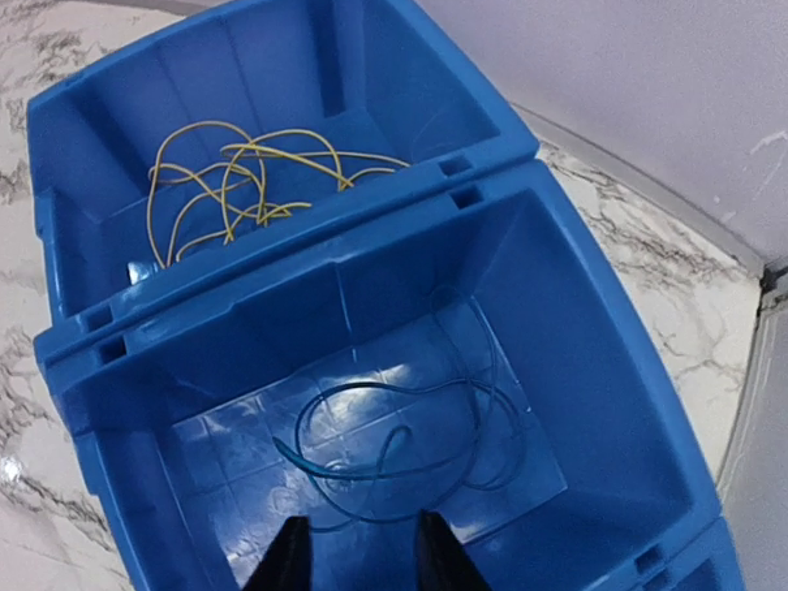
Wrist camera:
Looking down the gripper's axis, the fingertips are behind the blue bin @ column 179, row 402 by 10.3 centimeters.
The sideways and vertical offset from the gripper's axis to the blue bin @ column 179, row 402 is 8.9 centimeters left and 4.4 centimeters down.
